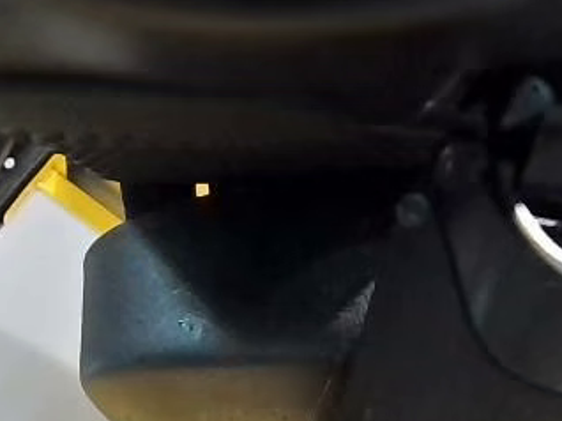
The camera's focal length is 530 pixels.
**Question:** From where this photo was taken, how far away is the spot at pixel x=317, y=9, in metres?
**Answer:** 0.053m.

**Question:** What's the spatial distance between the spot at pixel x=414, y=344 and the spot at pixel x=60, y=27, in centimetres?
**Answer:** 5.1cm.

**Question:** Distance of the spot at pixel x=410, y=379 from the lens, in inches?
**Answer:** 2.5in.

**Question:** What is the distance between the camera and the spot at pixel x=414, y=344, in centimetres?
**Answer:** 6.3cm.

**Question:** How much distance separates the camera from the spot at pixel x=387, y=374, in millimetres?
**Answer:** 66mm.

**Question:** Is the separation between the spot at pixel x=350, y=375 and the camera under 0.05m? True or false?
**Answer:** False.

